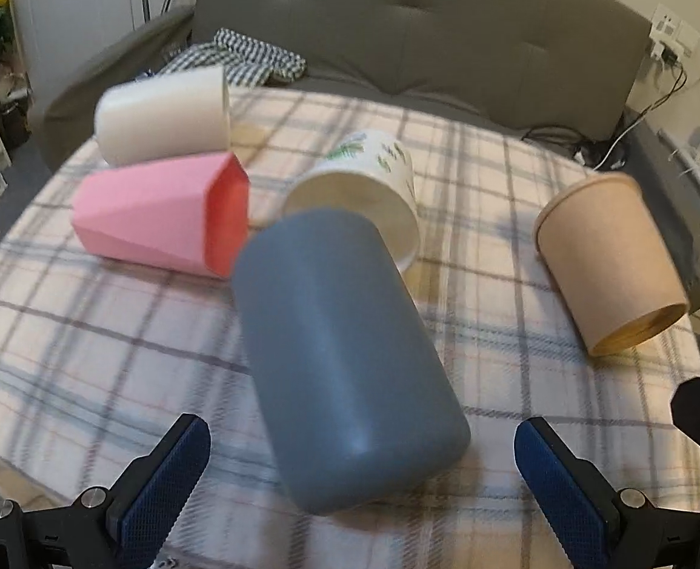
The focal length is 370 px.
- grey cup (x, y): 341,354
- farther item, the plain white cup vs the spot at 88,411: the plain white cup
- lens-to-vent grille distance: vent grille not visible
